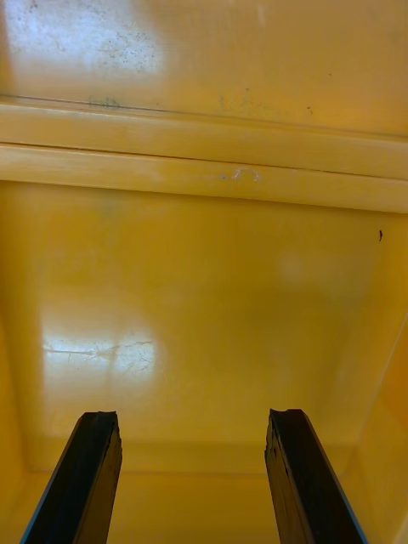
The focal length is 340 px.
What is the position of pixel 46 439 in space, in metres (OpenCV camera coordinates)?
(-0.130, 0.153, 0.286)

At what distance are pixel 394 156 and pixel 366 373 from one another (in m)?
0.193

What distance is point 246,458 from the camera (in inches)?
11.99

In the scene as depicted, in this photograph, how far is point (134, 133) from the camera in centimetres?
14.2

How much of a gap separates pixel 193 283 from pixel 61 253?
9.1 cm

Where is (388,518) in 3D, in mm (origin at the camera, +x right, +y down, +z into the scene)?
(154, 204, 264)

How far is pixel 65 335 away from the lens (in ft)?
0.813

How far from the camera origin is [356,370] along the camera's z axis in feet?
0.890

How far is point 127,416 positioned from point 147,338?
80 mm

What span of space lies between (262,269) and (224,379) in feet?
0.323

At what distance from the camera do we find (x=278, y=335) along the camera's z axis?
10.04 inches

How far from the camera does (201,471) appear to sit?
12.14 inches

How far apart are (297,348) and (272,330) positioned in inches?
1.07

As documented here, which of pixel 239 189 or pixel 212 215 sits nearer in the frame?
pixel 239 189

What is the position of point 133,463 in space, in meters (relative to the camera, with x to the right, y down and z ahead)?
(-0.057, 0.182, 0.301)

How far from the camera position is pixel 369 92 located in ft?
0.638

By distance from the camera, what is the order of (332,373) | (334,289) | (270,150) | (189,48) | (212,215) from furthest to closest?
1. (332,373)
2. (334,289)
3. (212,215)
4. (189,48)
5. (270,150)

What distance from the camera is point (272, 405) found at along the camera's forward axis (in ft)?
0.924

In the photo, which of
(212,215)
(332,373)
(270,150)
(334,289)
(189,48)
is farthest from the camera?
(332,373)

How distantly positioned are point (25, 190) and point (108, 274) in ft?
0.243

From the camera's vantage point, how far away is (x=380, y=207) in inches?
6.11

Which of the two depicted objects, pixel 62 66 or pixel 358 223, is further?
pixel 358 223
